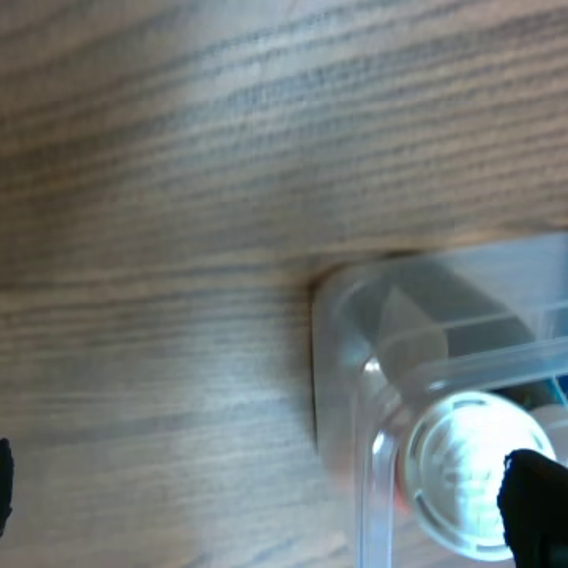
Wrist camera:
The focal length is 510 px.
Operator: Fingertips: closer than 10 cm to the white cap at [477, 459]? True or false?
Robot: true
